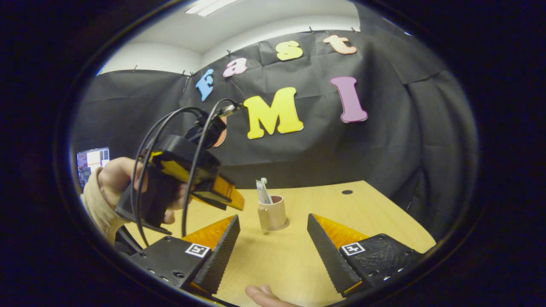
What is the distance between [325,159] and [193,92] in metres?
1.32

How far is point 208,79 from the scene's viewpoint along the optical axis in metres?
0.94

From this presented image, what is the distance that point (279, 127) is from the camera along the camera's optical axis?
0.73m

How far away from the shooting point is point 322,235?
3.77 inches

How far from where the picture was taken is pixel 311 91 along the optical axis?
63.5 cm

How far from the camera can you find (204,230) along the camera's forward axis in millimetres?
99

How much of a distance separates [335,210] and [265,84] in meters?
0.85

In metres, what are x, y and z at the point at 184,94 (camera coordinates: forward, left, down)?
(1.038, 0.917, -0.739)

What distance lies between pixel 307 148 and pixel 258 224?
1.527ft

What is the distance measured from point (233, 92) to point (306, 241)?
3.338ft

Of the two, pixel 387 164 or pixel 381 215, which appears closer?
pixel 381 215

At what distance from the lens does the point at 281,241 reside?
29.7 cm

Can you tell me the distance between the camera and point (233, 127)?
84.0cm

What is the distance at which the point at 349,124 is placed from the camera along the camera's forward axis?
57.6cm

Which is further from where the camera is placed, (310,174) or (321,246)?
(310,174)

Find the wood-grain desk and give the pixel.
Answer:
(384, 221)

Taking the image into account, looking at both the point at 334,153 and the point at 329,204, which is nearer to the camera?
the point at 329,204

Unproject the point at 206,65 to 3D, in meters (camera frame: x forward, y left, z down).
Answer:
(0.985, 0.717, -1.110)
